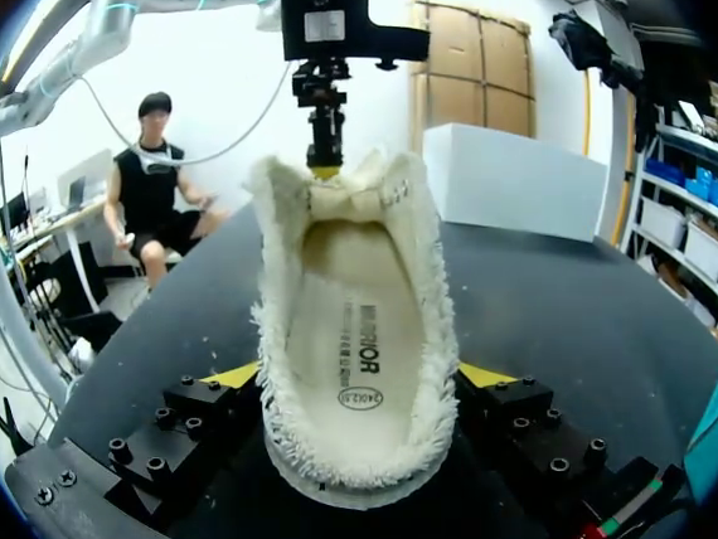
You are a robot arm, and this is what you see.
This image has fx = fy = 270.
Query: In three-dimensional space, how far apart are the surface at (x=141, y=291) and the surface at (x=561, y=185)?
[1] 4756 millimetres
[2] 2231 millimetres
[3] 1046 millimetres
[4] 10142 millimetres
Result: [2] 2231 millimetres
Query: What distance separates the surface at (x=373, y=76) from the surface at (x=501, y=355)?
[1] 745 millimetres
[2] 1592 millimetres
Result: [2] 1592 millimetres
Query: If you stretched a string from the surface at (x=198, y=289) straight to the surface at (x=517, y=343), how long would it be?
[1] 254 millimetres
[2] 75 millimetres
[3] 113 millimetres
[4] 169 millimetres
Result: [1] 254 millimetres
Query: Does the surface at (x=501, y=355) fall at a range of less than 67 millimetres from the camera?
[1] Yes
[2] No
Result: [2] No
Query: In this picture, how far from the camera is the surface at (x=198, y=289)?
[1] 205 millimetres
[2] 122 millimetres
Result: [1] 205 millimetres
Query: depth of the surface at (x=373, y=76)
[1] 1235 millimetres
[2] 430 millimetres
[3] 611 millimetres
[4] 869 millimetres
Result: [1] 1235 millimetres
